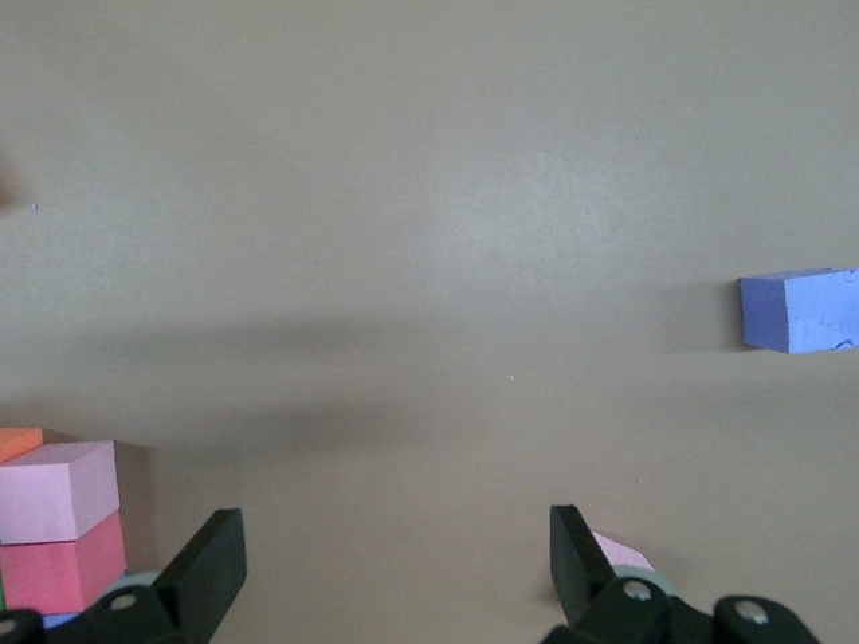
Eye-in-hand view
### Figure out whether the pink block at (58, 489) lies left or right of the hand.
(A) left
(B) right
A

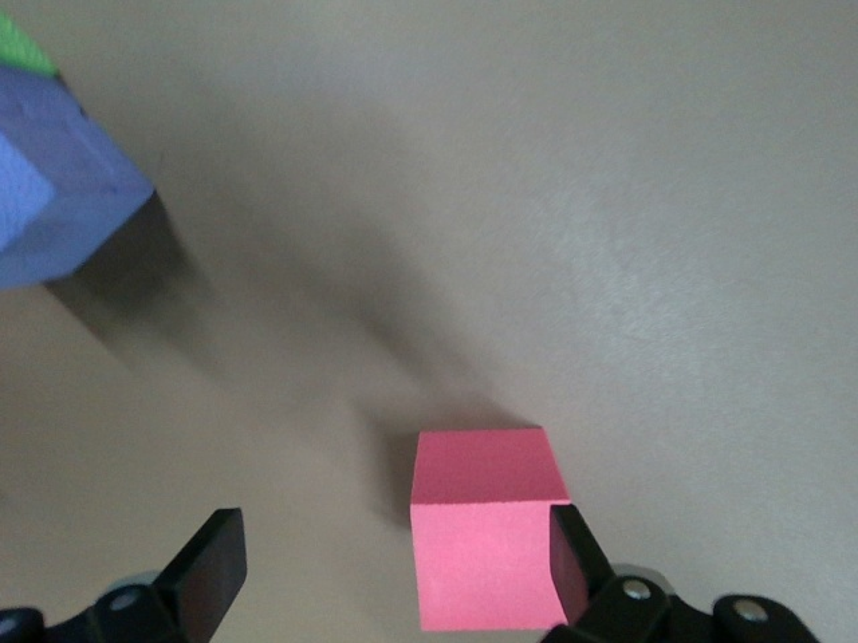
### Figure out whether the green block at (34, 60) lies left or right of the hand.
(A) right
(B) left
B

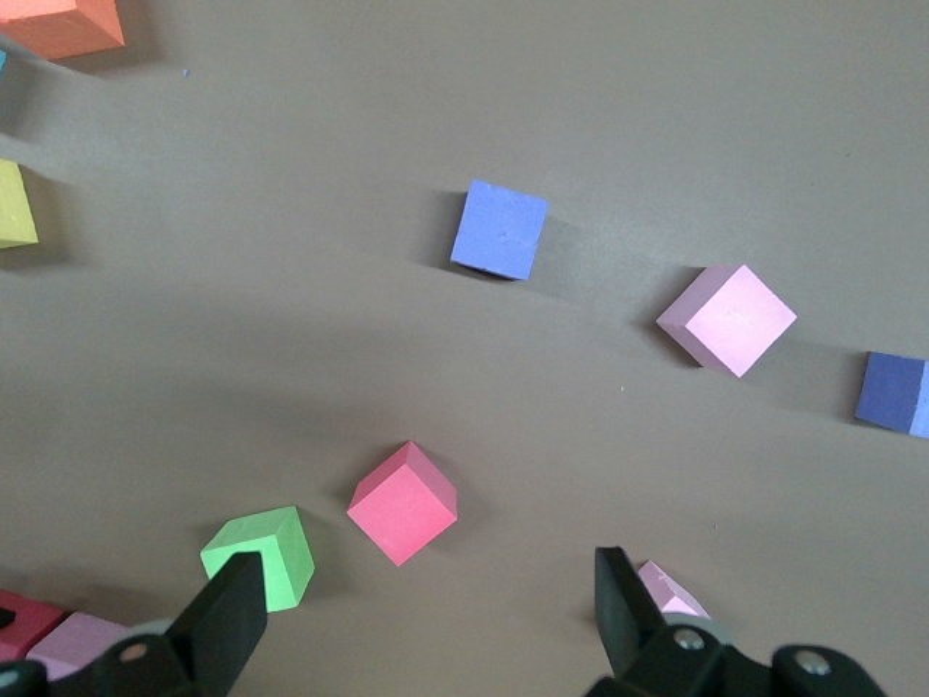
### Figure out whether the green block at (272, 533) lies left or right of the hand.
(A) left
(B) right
A

